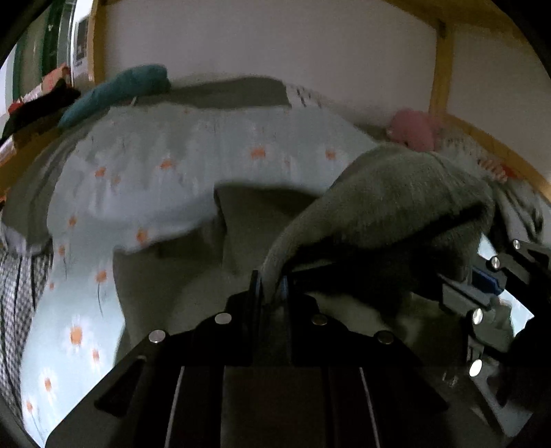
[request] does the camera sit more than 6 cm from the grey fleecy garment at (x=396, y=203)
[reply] Yes.
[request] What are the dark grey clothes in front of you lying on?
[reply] The pale flower-print bedding
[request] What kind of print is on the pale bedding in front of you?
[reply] Floral
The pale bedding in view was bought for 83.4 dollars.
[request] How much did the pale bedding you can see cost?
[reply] The pale bedding cost 83.4 dollars.
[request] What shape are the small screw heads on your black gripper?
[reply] Round
